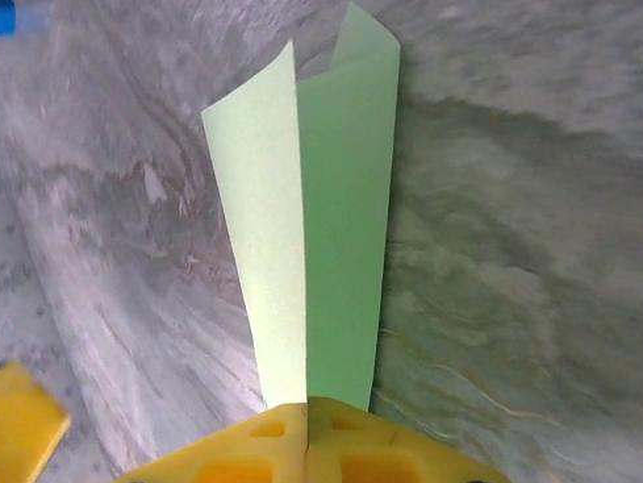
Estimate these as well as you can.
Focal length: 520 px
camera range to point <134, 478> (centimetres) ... 6.6
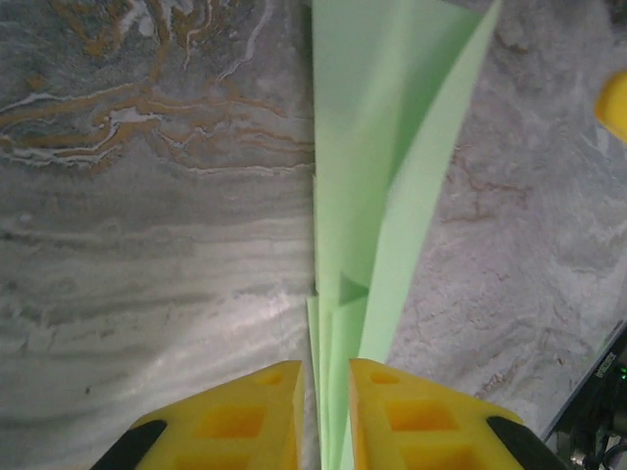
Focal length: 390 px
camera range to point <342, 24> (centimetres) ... 12.6
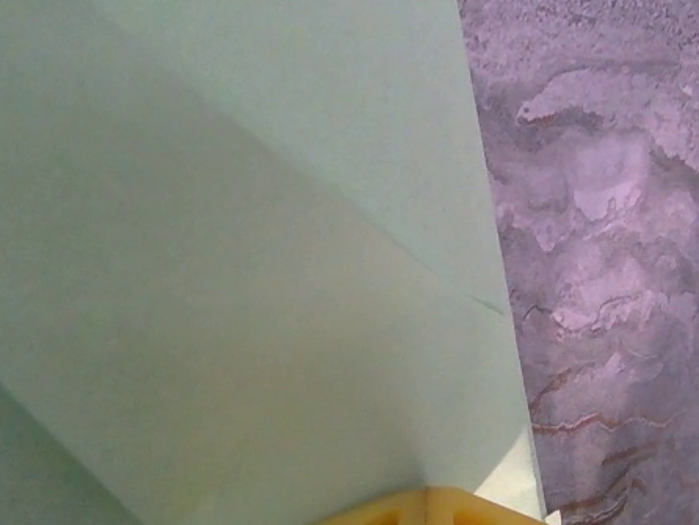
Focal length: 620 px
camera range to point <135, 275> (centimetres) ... 6.4
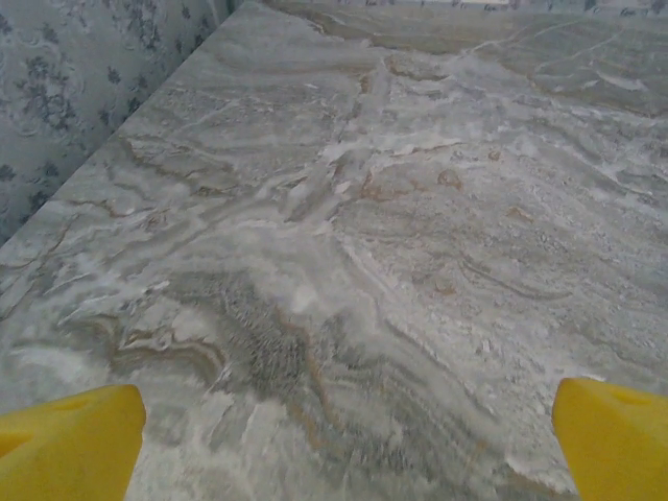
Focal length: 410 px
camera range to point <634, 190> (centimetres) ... 21.8
